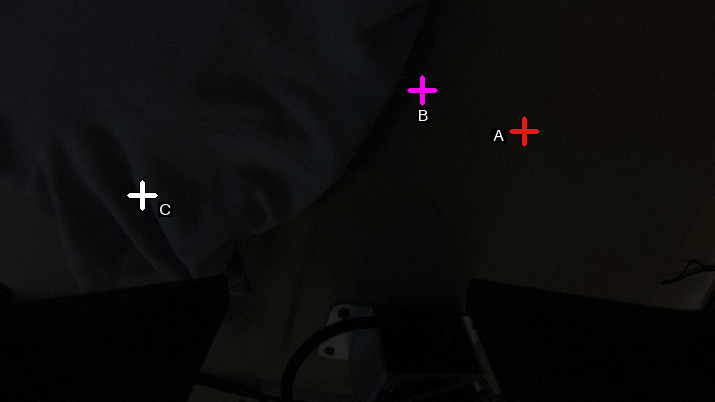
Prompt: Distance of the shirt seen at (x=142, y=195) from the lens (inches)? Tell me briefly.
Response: The camera sees the shirt seen at (x=142, y=195) at a depth of 7.0 in.

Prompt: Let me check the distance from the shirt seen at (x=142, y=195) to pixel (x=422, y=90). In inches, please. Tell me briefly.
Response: The shirt seen at (x=142, y=195) and pixel (x=422, y=90) are 6.0 in apart.

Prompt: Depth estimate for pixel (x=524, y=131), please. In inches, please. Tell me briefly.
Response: Relative to the camera, pixel (x=524, y=131) sits at a depth of 7.6 in.

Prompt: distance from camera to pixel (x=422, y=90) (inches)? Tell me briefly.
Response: From the lens, pixel (x=422, y=90) is about 7.0 in away.

